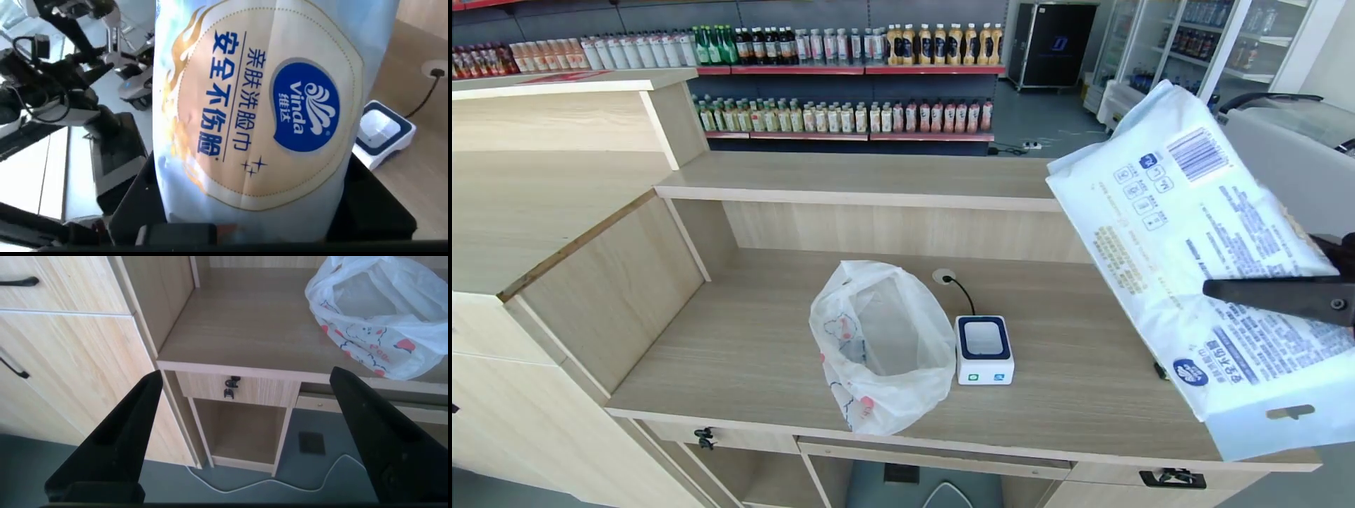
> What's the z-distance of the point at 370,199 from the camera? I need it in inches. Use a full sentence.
In this image, the depth of the point at 370,199 is roughly 3.0 inches.
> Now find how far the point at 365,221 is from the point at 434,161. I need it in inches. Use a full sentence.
The real-world distance between the point at 434,161 and the point at 365,221 is approximately 19.5 inches.
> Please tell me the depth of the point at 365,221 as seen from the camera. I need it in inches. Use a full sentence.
The depth of the point at 365,221 is 2.7 inches.
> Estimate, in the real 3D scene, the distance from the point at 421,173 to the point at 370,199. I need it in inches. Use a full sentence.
From the point at 421,173 to the point at 370,199 it is 18.4 inches.
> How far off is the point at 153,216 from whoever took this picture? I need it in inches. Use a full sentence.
The point at 153,216 lies at roughly 2.8 inches from the camera.
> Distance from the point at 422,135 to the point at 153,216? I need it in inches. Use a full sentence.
A string stretched from the point at 153,216 to the point at 422,135 would measure 22.1 inches.
